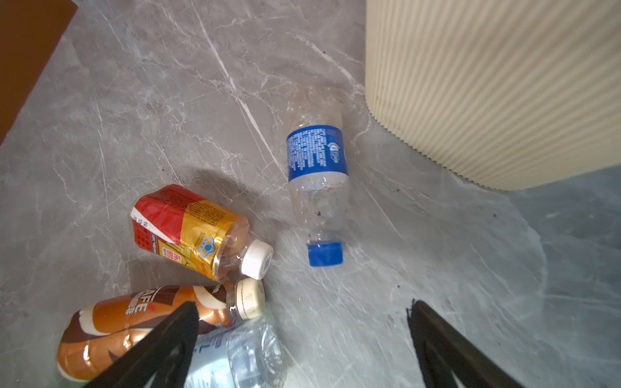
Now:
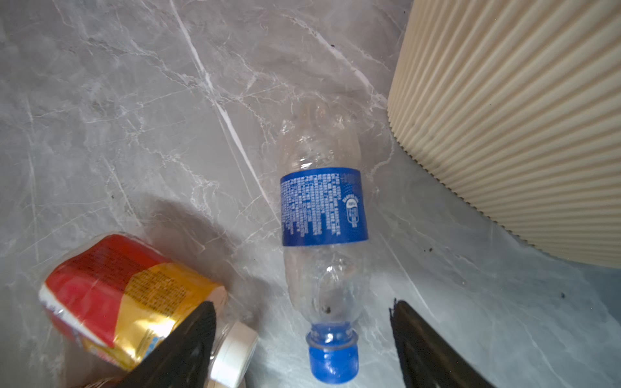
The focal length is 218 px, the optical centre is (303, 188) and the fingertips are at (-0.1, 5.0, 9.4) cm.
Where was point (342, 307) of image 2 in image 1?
[328, 215]
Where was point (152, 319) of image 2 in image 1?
[204, 227]
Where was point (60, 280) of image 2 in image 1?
[144, 204]
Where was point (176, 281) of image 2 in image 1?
[216, 209]
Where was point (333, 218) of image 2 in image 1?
[321, 156]
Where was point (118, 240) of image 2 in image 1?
[176, 187]
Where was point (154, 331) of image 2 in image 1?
[205, 234]
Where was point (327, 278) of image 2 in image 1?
[318, 195]
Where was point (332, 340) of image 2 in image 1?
[323, 240]
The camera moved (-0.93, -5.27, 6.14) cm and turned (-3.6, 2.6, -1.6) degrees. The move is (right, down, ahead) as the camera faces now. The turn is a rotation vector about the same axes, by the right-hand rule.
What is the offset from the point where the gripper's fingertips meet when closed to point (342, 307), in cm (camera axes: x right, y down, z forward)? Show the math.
Same point in image 1: (328, 215)
Lens distortion: small
Without the rotation = (328, 215) rotated by (3.6, -2.6, 1.6) degrees = (317, 202)
Shift in y = 202 - 307 = -105 px
Pixels from centre = 202 - 188 = 14 px
Depth = (focal length · move down - pixels from centre · move ahead) / shift = (218 · (-5.27) - 14 · 6.14) / (-105) = (-1148.86 - 85.96) / (-105) = -1234.82 / (-105) = 11.8 cm
Right of the camera ≈ 2.1 cm
Down from the camera ≈ 6.0 cm
From the fingertips = (right, down, depth) - fingertips = (2.1, 6.0, 11.8) - (-0.1, 5.0, 9.4) = (2.2, 1.0, 2.4) cm
If I closed now, would that point be between the fingertips? no
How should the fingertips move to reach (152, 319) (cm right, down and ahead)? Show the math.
Same point in image 1: (204, 227)
Lens distortion: small
Without the rotation = (204, 227) rotated by (3.6, -2.6, 1.6) degrees = (192, 211)
Shift in y = 211 - 319 = -108 px
Pixels from centre = 211 - 188 = 23 px
Depth = (focal length · move down - pixels from centre · move ahead) / shift = (218 · (-5.27) - 23 · 6.14) / (-108) = (-1148.86 - 141.22) / (-108) = -1290.08 / (-108) = 11.9 cm
Right of the camera ≈ -8.2 cm
Down from the camera ≈ 6.7 cm
From the fingertips = (right, down, depth) - fingertips = (-8.2, 6.7, 11.9) - (-0.1, 5.0, 9.4) = (-8.1, 1.7, 2.5) cm
If I closed now, would that point be between the fingertips? no
